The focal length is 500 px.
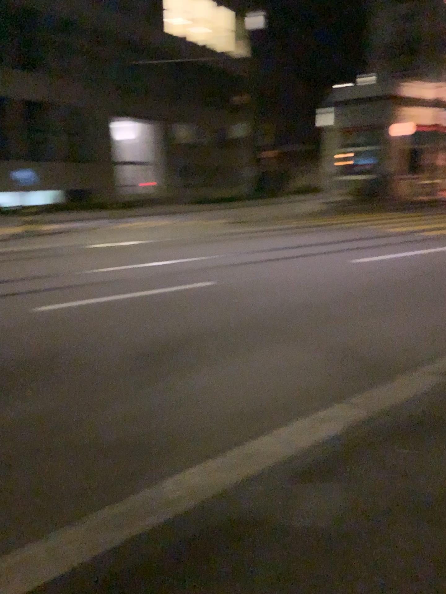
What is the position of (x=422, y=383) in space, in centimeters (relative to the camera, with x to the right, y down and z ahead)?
(151, 69, 375)

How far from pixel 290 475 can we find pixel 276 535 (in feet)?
1.61

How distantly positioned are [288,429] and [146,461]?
3.05ft

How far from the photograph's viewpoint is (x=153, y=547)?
7.25ft

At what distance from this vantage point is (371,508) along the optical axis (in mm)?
2398

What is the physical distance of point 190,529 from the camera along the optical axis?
2.31 meters

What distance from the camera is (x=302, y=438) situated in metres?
3.10

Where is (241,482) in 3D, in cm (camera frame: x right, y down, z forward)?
(10, 103, 268)

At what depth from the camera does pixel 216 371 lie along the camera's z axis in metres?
4.48

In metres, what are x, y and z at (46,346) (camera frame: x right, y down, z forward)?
(-1.74, 0.55, 4.94)

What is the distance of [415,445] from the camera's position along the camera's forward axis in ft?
9.59

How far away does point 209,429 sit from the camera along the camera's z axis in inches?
136

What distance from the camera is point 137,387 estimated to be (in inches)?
164

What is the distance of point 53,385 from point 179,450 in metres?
1.52

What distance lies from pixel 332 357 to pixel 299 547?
259 centimetres

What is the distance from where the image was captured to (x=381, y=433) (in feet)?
10.1

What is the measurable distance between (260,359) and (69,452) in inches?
79.8
